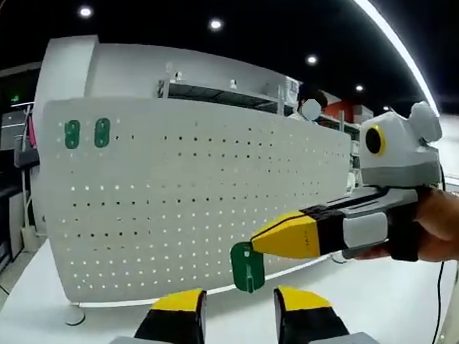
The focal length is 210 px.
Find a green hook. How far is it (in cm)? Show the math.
Pixel: (247, 266)
Edges: (232, 268), (264, 265)
Apparent size = √((264 − 232)² + (268 − 265)²) = 32 px
Real size ≈ 2.4 cm
Distance from the camera = focal length × real size / apparent size = 210 × 2.4 / 32 = 15.8 cm
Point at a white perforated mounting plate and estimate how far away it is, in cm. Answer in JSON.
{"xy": [191, 196], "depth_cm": 35.5}
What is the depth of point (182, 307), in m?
0.078
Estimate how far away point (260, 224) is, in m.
0.434
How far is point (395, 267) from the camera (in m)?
0.476
